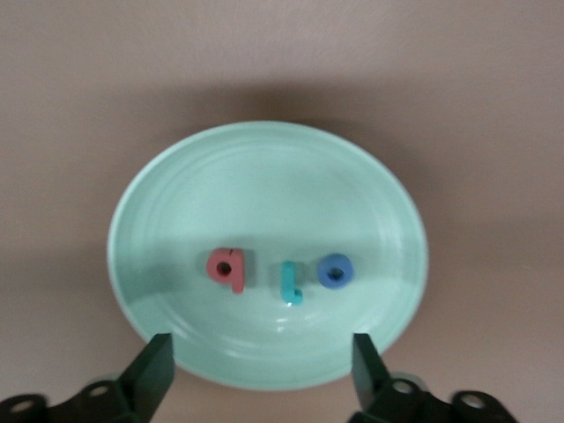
* **fingertips to the green plate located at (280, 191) along approach axis:** 2 inches
* **gripper-frame up/down to the green plate:** up: 3 inches
